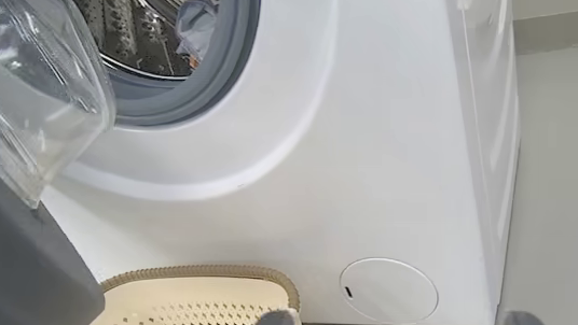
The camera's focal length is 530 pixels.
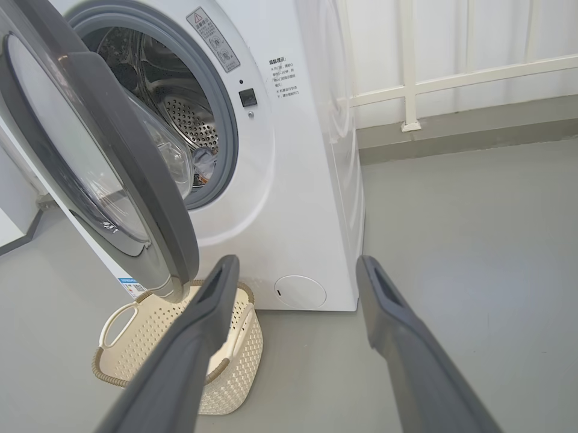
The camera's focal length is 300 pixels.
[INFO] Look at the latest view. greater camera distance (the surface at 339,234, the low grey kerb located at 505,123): low grey kerb located at 505,123
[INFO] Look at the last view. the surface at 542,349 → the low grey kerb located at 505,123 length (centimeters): 88
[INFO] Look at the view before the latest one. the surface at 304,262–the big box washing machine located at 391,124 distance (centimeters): 20
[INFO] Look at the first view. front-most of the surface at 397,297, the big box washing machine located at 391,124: big box washing machine located at 391,124
